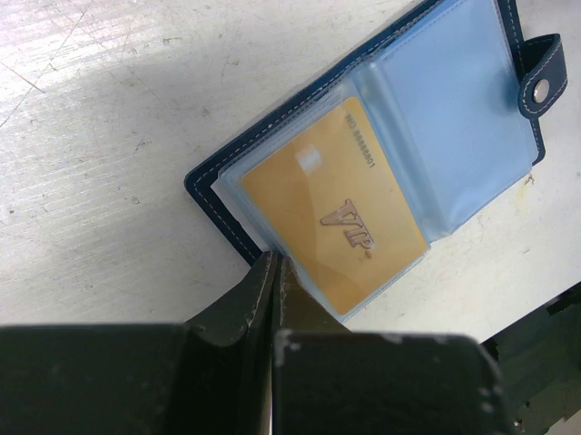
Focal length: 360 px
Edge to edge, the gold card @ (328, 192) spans 5 cm.
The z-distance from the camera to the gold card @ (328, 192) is 14 cm.
